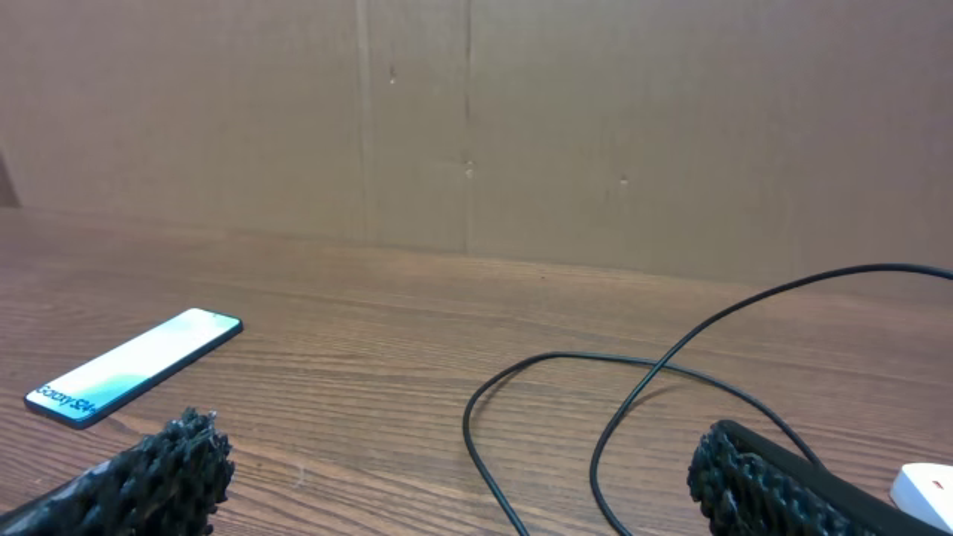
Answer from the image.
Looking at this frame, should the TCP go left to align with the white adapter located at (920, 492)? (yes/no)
no
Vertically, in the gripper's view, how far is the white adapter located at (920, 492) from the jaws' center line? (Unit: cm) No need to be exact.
down 16
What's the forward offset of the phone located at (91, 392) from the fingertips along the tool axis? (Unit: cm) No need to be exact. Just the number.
23
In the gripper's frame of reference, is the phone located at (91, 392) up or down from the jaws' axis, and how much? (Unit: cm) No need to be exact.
down 18
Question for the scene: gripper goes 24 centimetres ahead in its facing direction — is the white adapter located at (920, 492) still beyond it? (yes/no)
no
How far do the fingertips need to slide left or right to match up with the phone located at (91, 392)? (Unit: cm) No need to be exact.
left 30
